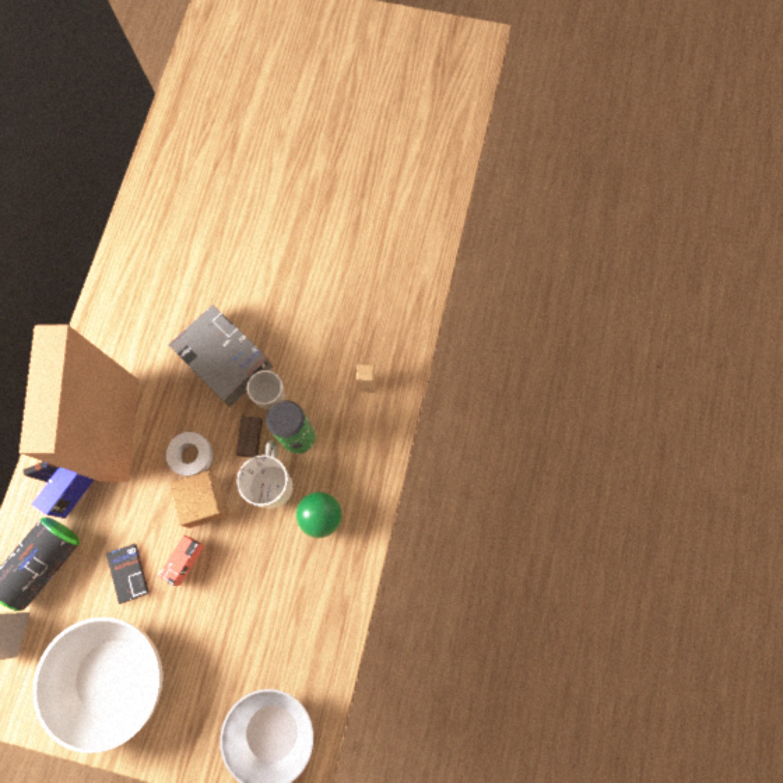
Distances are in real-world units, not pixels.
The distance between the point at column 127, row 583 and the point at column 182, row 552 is 99mm.
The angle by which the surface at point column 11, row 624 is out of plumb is 0 deg.
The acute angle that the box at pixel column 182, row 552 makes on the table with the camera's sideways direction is 60 deg.
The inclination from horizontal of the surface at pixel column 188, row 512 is 0 deg.
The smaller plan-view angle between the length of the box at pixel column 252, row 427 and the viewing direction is 9 deg.
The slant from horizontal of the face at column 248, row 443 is 1 deg.
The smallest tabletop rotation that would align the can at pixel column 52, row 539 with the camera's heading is 41 deg.
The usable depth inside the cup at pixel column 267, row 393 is 39mm.
